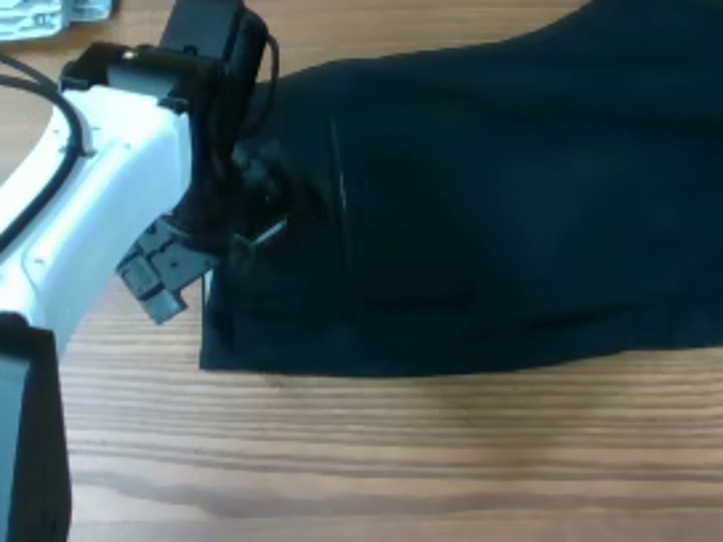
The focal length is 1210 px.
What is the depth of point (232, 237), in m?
0.773
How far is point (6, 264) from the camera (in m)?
0.486
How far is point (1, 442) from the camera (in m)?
0.442
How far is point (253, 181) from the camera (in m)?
0.798
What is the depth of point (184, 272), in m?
0.776
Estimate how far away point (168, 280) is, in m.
0.775
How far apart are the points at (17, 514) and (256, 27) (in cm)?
36.9
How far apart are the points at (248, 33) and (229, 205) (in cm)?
10.5
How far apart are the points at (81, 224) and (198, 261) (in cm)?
26.1
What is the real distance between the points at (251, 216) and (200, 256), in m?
0.041
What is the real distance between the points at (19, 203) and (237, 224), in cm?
25.4
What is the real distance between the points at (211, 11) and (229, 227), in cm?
13.6
